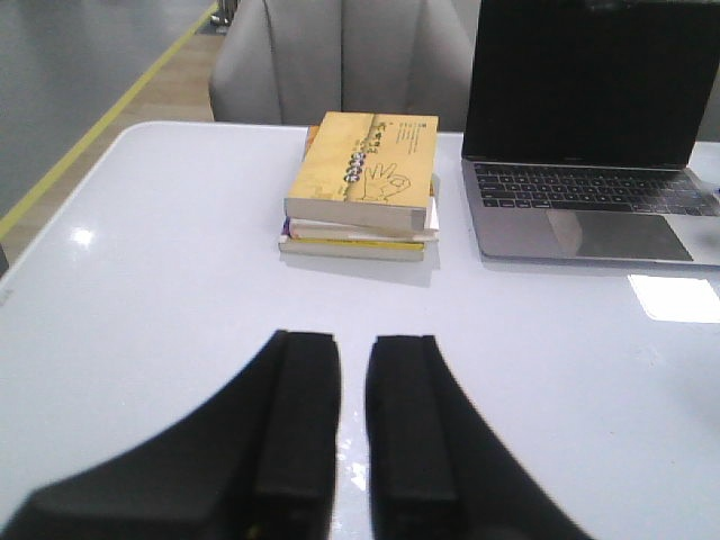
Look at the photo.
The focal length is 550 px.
[INFO] deeper object, point [73, 326] vs point [475, 460]: Point [73, 326]
[INFO] point [347, 118] distance to camera: 0.699 meters
[INFO] dist point [347, 118] to point [73, 326]: 0.391 meters
[INFO] dist point [682, 222] to point [190, 318]: 0.546 meters
[INFO] point [296, 405] or point [190, 318] farther away: Point [190, 318]
